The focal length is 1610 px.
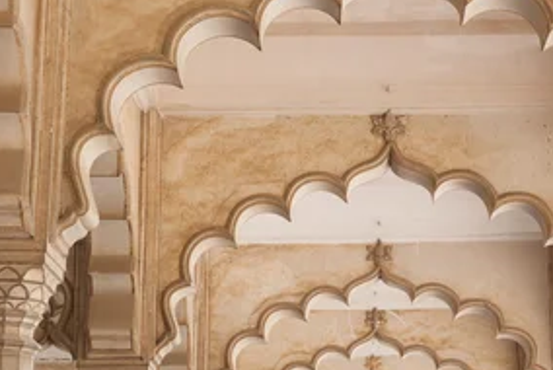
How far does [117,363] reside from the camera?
12.0m

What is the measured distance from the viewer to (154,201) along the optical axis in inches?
467

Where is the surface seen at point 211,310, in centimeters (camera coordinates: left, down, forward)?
(63, 121, 1558)

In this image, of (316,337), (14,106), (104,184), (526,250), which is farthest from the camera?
(316,337)

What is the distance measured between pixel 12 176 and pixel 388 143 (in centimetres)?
418

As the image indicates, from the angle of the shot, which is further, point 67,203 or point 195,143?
point 195,143

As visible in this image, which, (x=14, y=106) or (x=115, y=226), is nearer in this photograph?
(x=14, y=106)

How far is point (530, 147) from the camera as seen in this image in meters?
12.0

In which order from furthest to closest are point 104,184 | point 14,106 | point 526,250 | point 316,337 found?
point 316,337, point 526,250, point 104,184, point 14,106

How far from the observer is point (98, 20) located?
874cm

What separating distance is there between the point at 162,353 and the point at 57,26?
13.4ft

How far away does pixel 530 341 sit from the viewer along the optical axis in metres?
15.0

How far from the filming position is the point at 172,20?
8.71 meters

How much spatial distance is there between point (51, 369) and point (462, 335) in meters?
4.76

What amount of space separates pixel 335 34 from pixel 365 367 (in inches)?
374

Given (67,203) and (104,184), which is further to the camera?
(104,184)

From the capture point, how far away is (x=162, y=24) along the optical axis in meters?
8.72

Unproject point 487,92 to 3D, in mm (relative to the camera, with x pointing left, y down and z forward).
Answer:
(-1574, -690, 11934)

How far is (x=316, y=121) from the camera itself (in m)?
12.1

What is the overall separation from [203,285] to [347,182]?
12.8ft

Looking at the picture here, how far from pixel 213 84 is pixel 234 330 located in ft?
13.3

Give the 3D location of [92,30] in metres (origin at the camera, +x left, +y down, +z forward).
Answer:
(0.99, -0.83, 8.74)

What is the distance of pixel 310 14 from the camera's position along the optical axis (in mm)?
11468
